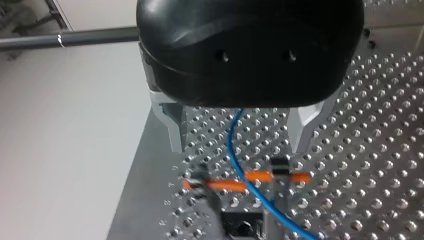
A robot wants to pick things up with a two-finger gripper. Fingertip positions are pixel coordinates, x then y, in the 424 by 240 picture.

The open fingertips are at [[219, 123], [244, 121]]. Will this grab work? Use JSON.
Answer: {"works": false, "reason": "off_balance"}

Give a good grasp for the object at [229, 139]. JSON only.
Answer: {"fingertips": [[216, 153], [245, 150]]}

